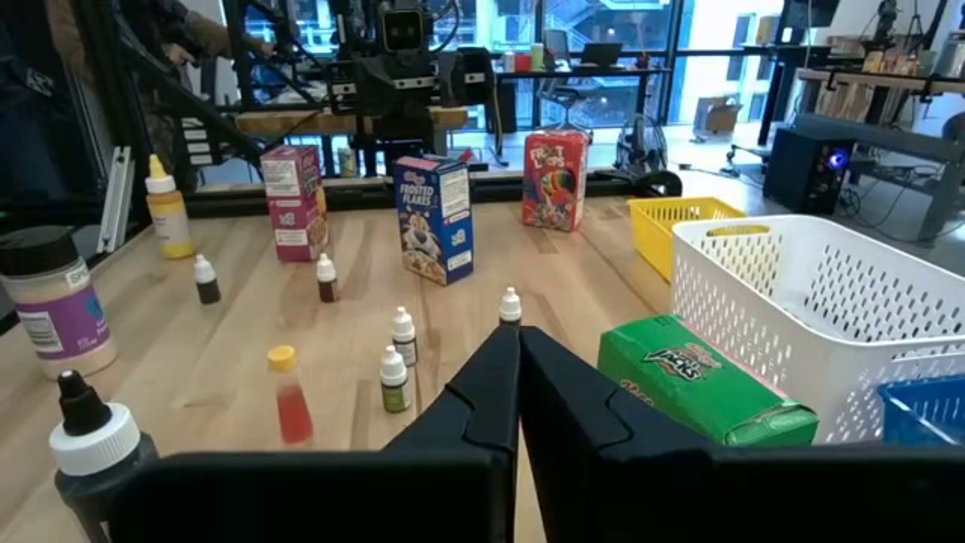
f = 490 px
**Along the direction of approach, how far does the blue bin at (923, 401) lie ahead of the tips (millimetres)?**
137 mm forward.

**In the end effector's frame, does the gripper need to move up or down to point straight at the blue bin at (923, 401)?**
Move down.

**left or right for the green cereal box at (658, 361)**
I'd say right.

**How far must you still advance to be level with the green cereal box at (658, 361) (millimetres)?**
The green cereal box at (658, 361): 65 mm.

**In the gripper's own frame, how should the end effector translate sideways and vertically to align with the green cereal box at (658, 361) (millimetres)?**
Go 57 mm right and 43 mm down.

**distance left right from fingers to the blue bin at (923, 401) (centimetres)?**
From here, 24.2 cm right.

